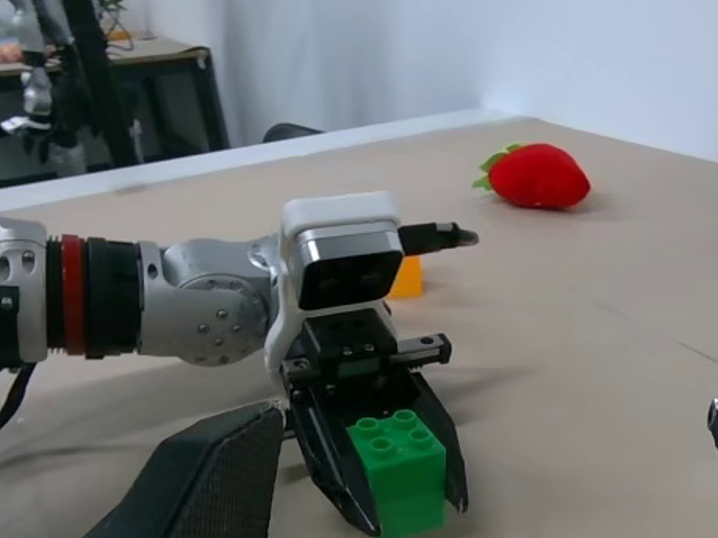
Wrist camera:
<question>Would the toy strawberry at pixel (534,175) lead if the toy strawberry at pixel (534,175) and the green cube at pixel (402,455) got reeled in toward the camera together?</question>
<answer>No.</answer>
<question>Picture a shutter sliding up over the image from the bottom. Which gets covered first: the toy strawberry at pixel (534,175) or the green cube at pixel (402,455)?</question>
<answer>The green cube.</answer>
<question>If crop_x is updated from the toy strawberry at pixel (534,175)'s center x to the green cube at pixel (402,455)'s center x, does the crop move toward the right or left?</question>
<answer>Left.</answer>
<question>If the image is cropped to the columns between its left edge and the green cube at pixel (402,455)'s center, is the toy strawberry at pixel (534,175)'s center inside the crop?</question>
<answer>No.</answer>
